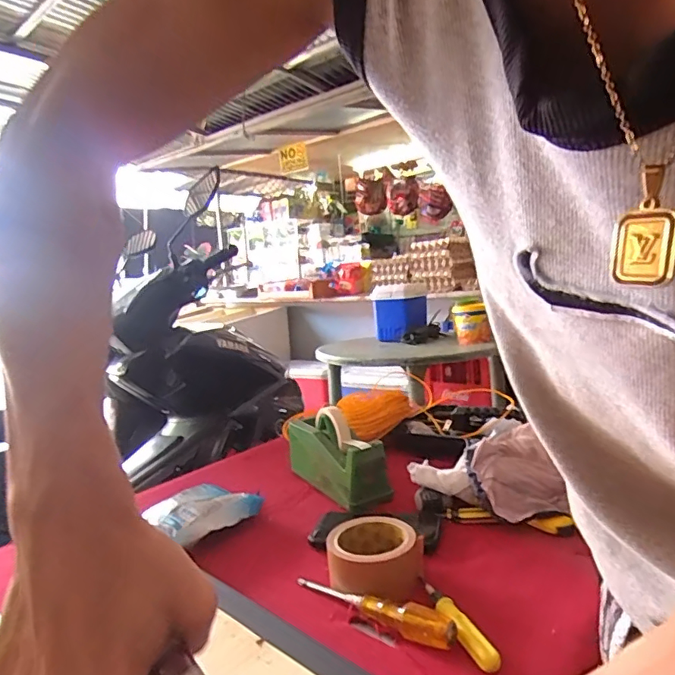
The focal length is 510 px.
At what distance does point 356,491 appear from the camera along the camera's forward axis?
733 mm

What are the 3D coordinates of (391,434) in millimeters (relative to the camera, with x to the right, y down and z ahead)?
(102, 183, 948)

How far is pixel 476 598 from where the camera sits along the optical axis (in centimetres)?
52.3

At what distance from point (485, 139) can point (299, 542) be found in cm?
59.3

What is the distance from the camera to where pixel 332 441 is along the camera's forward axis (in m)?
0.798

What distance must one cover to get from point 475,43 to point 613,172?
0.073m

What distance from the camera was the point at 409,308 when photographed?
8.689ft

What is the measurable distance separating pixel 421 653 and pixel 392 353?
194.2 centimetres

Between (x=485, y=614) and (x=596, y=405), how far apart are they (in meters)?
0.338

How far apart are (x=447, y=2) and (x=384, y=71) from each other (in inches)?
1.57

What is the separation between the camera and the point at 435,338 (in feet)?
7.926

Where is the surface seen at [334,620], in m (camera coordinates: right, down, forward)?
(-0.003, 0.285, 0.508)

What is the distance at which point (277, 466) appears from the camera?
994 mm

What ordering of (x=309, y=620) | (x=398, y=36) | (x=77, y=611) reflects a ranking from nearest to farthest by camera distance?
(x=398, y=36) → (x=77, y=611) → (x=309, y=620)

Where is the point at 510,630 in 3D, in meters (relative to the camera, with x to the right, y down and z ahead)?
(0.158, 0.269, 0.464)

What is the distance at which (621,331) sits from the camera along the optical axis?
6.99 inches

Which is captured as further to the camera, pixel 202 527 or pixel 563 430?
pixel 202 527

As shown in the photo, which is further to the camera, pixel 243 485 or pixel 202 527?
pixel 243 485

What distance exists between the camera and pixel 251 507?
701mm

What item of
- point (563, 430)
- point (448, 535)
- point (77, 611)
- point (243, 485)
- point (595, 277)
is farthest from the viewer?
point (243, 485)

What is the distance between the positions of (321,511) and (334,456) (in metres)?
0.082

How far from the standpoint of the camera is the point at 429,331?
246.5cm

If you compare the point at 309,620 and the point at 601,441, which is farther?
the point at 309,620
